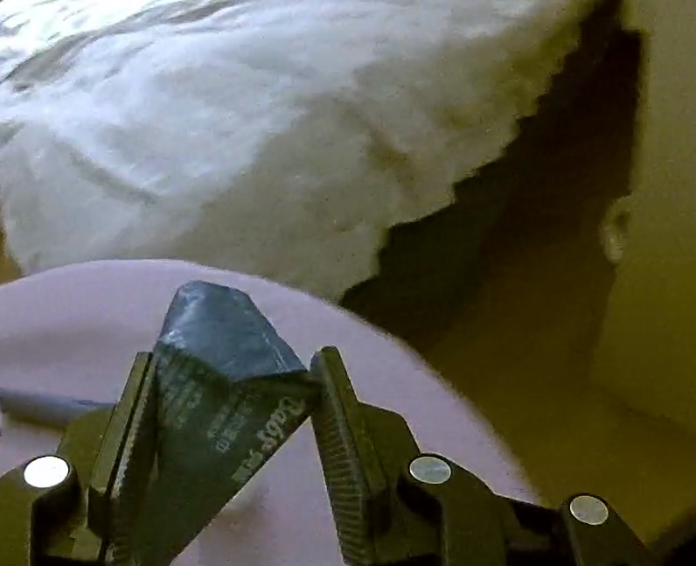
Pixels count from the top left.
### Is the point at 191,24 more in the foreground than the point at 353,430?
no

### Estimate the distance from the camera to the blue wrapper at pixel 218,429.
About 4.3 inches.

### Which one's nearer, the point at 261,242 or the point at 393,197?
That's the point at 261,242.

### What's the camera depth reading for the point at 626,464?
The depth is 28.0 inches.

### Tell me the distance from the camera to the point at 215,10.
Around 40.3 inches.

